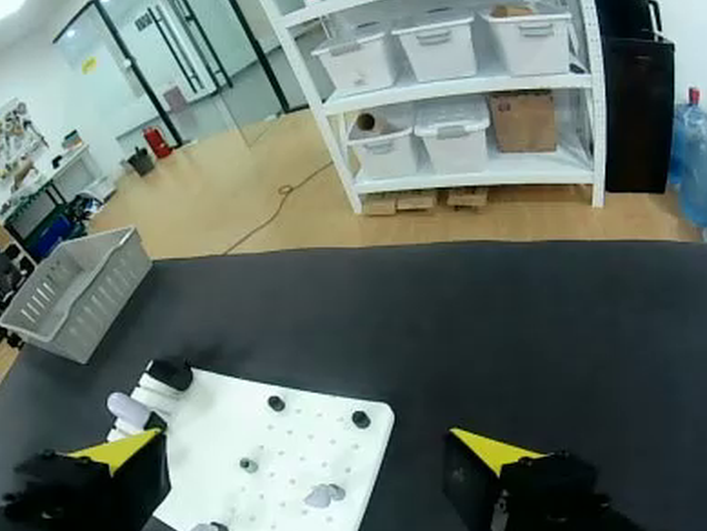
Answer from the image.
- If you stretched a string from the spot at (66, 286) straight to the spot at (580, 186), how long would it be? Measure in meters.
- 1.95 meters.
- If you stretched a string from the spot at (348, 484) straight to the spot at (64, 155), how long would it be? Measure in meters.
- 4.87 meters.
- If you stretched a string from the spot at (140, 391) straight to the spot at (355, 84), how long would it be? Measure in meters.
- 1.43 meters.
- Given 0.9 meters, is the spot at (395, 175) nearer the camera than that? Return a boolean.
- False
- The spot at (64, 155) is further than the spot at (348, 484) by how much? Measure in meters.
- 3.20 meters.
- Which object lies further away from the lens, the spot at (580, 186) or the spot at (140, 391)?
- The spot at (580, 186).
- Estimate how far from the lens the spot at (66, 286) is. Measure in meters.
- 0.68 meters.
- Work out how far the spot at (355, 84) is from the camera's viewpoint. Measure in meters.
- 1.46 meters.
